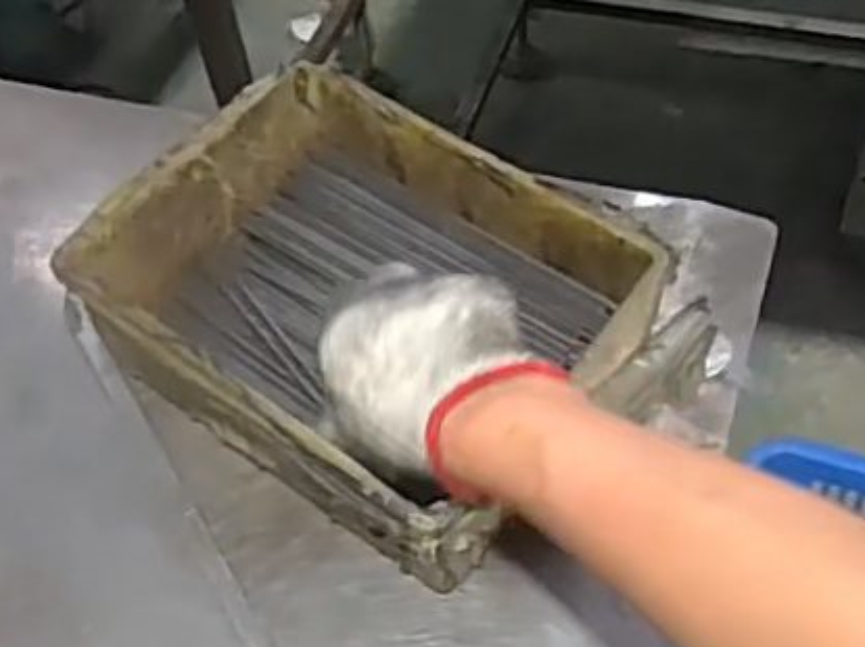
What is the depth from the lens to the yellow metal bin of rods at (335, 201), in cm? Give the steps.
Opposite edges: (242, 92), (682, 401)
True span across the line of sight: about 25.4 cm
Apparent span = sqrt((682 - 242)^2 + (401 - 92)^2) = 538 px
Focal length: about 1190 px
Distance = focal length * true span / apparent span = 1190 * 25.4 / 538 = 56.2 cm
